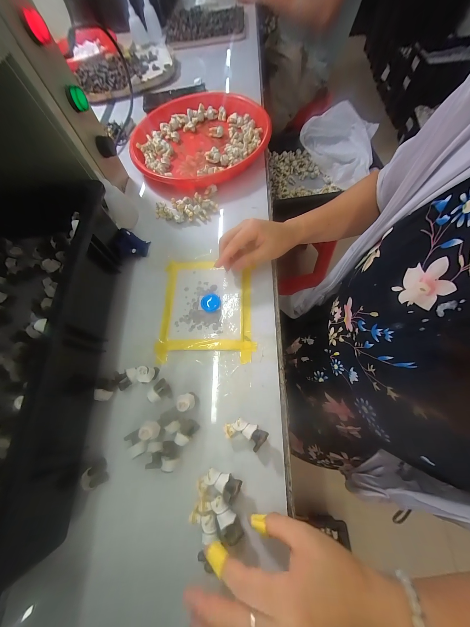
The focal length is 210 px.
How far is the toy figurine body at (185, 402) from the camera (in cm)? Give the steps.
Endpoints: (175, 402), (195, 402)
Real size ~ 2.5 cm
Size in pixels = 195 - 175 = 20 px
Distance from the camera = focal length * real size / size in pixels = 210 * 2.5 / 20 = 26.2 cm
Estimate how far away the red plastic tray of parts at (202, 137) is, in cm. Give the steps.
Endpoints: (133, 163), (269, 117)
Real size ~ 30.8 cm
Size in pixels = sqrt((269 - 133)**2 + (163 - 117)**2) = 144 px
Distance from the camera = focal length * real size / size in pixels = 210 * 30.8 / 144 = 44.9 cm
